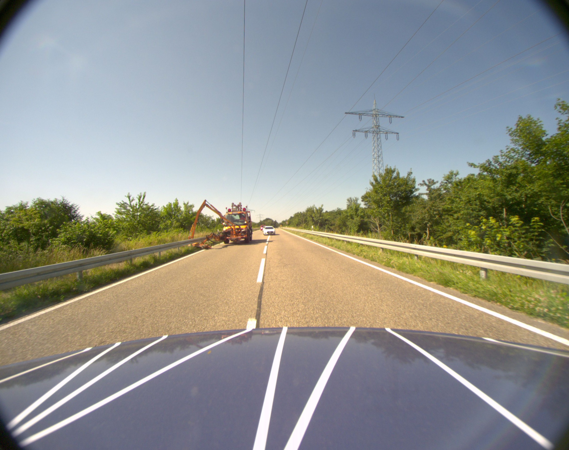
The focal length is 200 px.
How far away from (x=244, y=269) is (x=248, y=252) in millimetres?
4894

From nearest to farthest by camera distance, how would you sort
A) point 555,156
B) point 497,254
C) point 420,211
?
1. point 497,254
2. point 555,156
3. point 420,211

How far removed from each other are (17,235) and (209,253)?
14906 mm

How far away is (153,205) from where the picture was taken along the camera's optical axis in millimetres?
21162

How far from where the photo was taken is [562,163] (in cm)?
731

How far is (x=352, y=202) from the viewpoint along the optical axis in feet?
104

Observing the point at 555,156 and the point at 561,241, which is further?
the point at 561,241

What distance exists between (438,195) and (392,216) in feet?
18.2

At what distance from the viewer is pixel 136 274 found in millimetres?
7136

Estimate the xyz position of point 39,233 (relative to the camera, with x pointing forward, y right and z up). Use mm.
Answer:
(14590, -17969, -434)

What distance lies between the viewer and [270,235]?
101 feet

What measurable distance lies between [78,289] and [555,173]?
17.1 m

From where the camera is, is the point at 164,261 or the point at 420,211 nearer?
the point at 164,261

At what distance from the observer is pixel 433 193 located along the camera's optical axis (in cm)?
1498

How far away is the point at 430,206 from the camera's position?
45.0 feet

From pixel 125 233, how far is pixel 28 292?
18.9 meters

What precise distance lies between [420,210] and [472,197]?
5.63 meters

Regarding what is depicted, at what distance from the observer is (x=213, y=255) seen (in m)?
11.5

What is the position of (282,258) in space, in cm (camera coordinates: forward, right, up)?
(967, -17, -153)

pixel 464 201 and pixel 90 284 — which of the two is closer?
pixel 90 284

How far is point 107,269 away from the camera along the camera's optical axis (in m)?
6.31

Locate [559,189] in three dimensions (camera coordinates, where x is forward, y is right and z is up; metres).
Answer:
(8.08, 11.07, 1.51)

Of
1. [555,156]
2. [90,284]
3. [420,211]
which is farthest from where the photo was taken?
[420,211]
